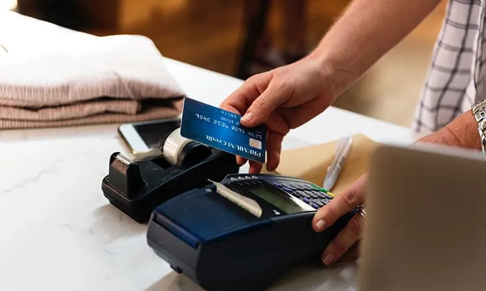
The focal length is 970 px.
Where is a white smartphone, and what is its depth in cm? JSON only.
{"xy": [147, 134], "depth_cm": 108.1}
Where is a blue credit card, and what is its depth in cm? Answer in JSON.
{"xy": [222, 130], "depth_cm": 96.1}
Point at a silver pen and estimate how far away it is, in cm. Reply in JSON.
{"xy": [337, 162], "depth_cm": 103.6}
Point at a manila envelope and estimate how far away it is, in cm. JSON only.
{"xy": [324, 158], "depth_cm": 105.4}
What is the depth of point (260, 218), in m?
0.82
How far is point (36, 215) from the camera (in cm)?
92.8
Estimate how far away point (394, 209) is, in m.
0.67
